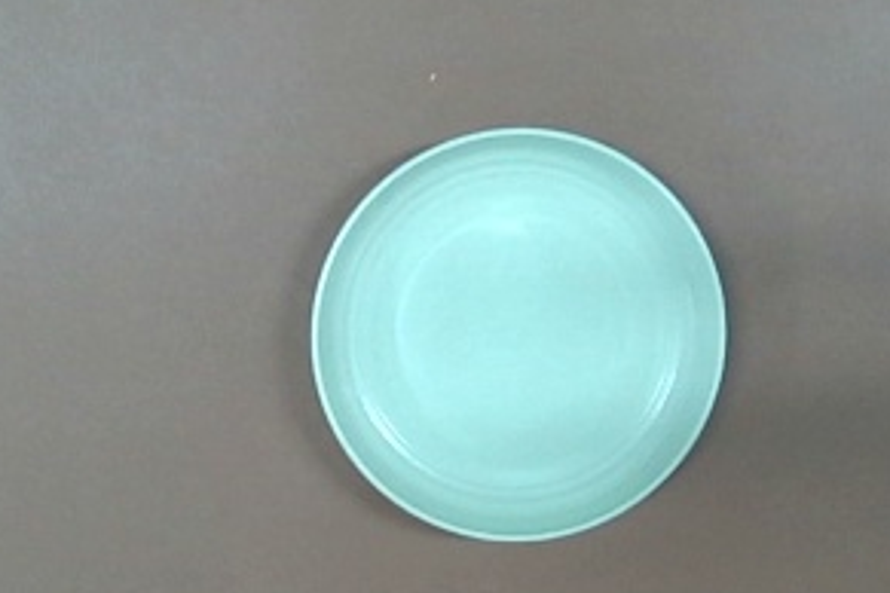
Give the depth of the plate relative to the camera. 53.4 cm
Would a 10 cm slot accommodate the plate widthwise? no
